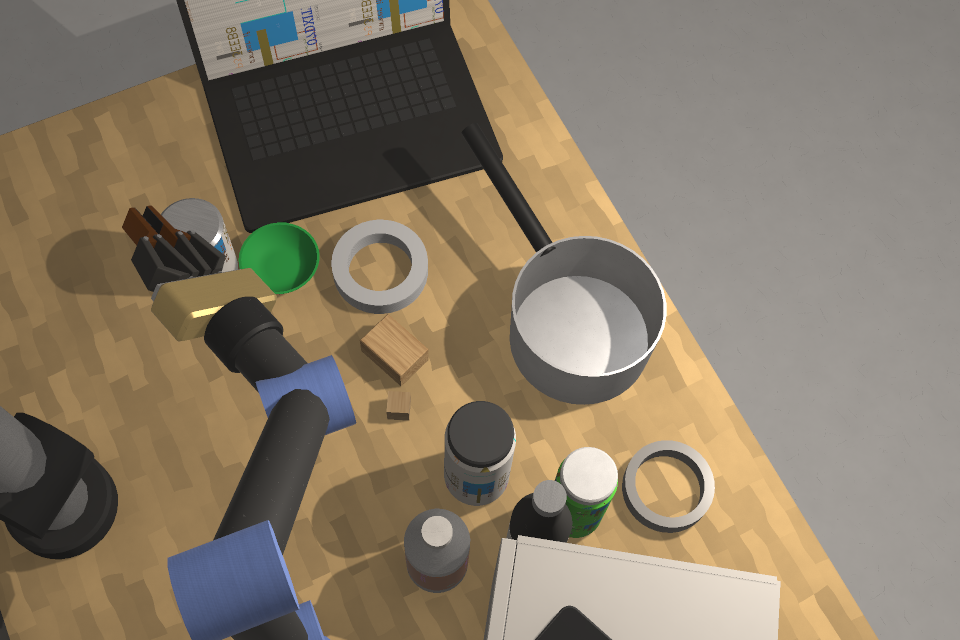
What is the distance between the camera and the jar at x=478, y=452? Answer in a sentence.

Seen from the camera, the jar at x=478, y=452 lies at a depth of 114 centimeters.

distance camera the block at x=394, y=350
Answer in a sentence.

The block at x=394, y=350 sits 131 centimeters from the camera.

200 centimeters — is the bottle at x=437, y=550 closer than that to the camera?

Yep.

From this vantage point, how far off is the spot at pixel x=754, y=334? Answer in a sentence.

The distance between the lens and the spot at pixel x=754, y=334 is 232 centimeters.

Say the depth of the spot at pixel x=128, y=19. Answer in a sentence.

Along the camera's viewing axis, the spot at pixel x=128, y=19 is 258 centimeters out.

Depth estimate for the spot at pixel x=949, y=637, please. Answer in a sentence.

From the viewpoint of this photo, the spot at pixel x=949, y=637 is 209 centimeters away.

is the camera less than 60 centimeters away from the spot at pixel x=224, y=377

Nope.

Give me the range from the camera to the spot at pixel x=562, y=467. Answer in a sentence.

Measured from the camera, the spot at pixel x=562, y=467 is 115 centimeters away.

